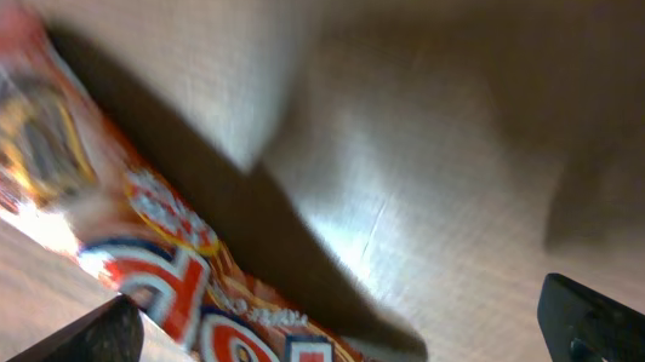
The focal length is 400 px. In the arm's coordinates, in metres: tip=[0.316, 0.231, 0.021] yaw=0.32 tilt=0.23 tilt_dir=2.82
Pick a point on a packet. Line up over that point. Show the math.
Packet: pixel (41, 160)
Going straight down, the gripper lands at: (346, 258)
Offset right in the picture ≈ -0.080 m
Offset up in the picture ≈ 0.034 m
Picture right, in the arm's axes = (cos(yaw), sin(yaw)) = (cos(0.32), sin(0.32)) = (0.949, 0.315)
Picture up, in the arm's axes = (-sin(yaw), cos(yaw)) = (-0.315, 0.949)
Move = offset right × picture right + offset up × picture up = -0.080 × (0.949, 0.315) + 0.034 × (-0.315, 0.949) = (-0.087, 0.007) m
Goal = tip + move = (0.316, 0.231) + (-0.087, 0.007) = (0.229, 0.238) m
Length of the move = √((-0.087)² + 0.007²) = 0.087 m
Lined up already (within 0.02 m)? 0.087 ≥ 0.02, so no
